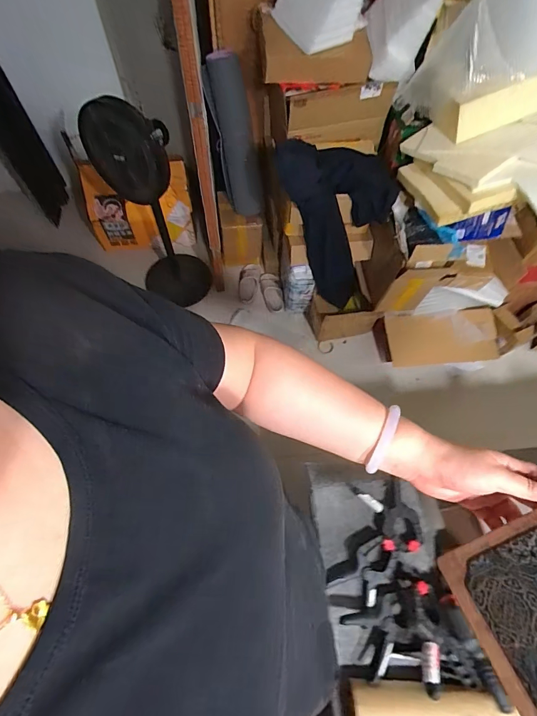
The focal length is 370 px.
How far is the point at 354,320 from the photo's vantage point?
173.3 cm

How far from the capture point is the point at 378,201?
1491 millimetres

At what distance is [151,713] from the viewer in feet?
0.630

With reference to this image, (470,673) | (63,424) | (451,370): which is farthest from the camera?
(451,370)

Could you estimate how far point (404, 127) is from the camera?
1392 millimetres

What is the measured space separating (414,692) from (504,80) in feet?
5.100

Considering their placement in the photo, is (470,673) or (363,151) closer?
(470,673)

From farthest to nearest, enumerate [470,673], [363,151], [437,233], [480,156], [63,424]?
1. [363,151]
2. [437,233]
3. [480,156]
4. [470,673]
5. [63,424]

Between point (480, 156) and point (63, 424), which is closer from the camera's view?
point (63, 424)

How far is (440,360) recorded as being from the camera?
6.290ft

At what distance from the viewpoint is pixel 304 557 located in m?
0.405

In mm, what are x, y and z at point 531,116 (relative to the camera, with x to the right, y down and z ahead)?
(840, -772, 1198)

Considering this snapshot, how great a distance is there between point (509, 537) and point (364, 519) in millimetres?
485

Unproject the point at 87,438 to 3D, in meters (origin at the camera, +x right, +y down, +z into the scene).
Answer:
(-0.102, 0.045, 0.211)

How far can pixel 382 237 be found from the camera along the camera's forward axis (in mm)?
1591

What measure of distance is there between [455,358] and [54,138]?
7.778ft

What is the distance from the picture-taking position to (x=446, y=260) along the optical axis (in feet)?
4.499

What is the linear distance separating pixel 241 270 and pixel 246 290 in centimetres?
13.2

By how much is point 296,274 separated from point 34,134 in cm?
162.6

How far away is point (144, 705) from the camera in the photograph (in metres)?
0.191

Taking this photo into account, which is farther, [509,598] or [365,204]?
[365,204]

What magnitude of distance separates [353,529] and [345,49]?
1488 millimetres

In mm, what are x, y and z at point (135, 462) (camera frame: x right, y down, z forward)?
(-80, 62, 224)
